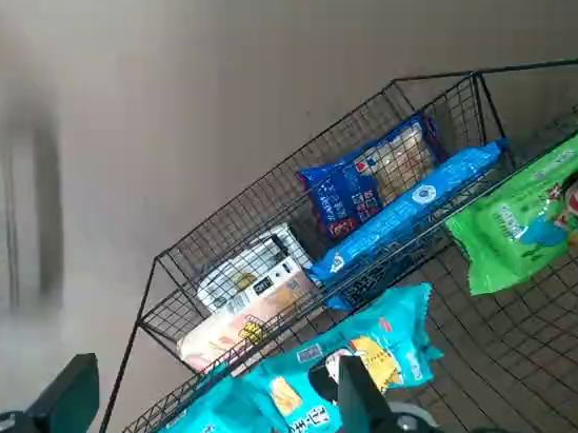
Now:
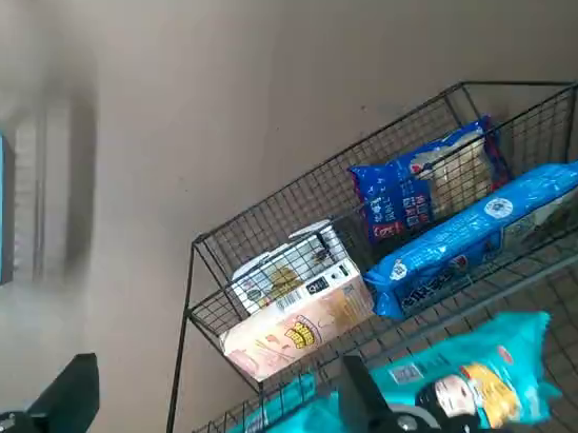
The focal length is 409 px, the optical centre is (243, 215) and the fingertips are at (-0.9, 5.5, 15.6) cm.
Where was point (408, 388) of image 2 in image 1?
[307, 365]
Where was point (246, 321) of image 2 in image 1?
[200, 326]
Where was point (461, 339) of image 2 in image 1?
[357, 317]
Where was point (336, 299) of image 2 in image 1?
[282, 296]
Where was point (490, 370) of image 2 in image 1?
[372, 340]
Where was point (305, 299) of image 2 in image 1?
[253, 299]
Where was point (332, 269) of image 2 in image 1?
[276, 268]
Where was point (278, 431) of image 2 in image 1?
[190, 416]
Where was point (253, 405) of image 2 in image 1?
[179, 396]
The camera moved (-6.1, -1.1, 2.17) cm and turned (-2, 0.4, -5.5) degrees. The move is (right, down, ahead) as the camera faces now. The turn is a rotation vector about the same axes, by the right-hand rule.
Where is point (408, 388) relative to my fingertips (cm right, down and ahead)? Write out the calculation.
Same point in image 1: (307, 365)
Lens distortion: small
Without the rotation = (307, 365) rotated by (2, -0.4, 5.5) degrees = (290, 354)
Disparity in x = 290 − 408 = -118 px
Pixels from centre = 290 − 243 = 47 px
Depth = (focal length × move right − pixels from centre × move ahead) / disparity = (409 × (-6.1) − 47 × 2.17) / (-118) = (-2494.9 − 101.99) / (-118) = -2596.89 / (-118) = 22.0 cm
Right of the camera ≈ 8.9 cm
Down from the camera ≈ 9.4 cm
Offset = (right, down, depth) − fingertips = (8.9, 9.4, 22.0) − (-0.9, 5.5, 15.6) = (9.8, 3.9, 6.4) cm
Between the fingers? no
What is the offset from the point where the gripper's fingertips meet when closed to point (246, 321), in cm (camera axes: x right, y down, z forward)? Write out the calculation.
Same point in image 1: (200, 326)
Lens distortion: small
Without the rotation = (200, 326) rotated by (2, -0.4, 5.5) degrees = (188, 306)
Disparity in x = 188 − 246 = -58 px
Pixels from centre = 188 − 243 = -55 px
Depth = (focal length × move right − pixels from centre × move ahead) / disparity = (409 × (-6.1) − (-55) × 2.17) / (-58) = (-2494.9 − (-119.35)) / (-58) = -2375.55 / (-58) = 41.0 cm
Right of the camera = (x − centre x) × depth / focal length = (246 − 243) × 41.0 / 409 = 0.3 cm
Down from the camera = (y − centre y) × depth / focal length = (321 − 215) × 41.0 / 409 = 10.6 cm
Offset = (right, down, depth) − fingertips = (0.3, 10.6, 41.0) − (-0.9, 5.5, 15.6) = (1.2, 5.1, 25.4) cm
Between the fingers? no
